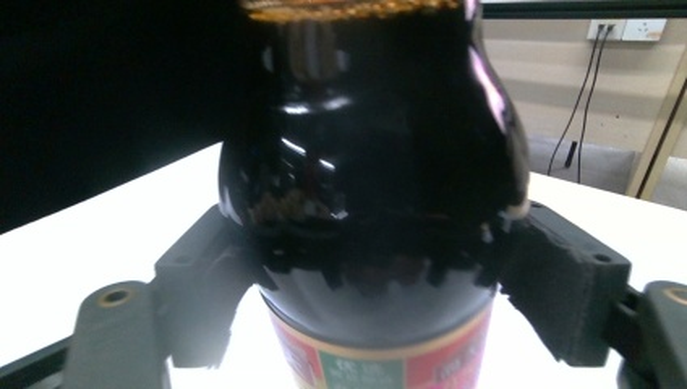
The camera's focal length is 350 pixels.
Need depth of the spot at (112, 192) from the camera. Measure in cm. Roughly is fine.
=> Roughly 40 cm from the viewpoint.
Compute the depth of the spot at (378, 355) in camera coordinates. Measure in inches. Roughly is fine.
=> 3 in.
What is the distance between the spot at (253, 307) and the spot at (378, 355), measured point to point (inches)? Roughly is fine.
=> Best guess: 8 in.
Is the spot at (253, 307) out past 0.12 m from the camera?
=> yep
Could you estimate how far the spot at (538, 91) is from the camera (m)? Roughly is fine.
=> Around 1.22 m.
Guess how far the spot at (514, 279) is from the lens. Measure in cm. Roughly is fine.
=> Roughly 9 cm.
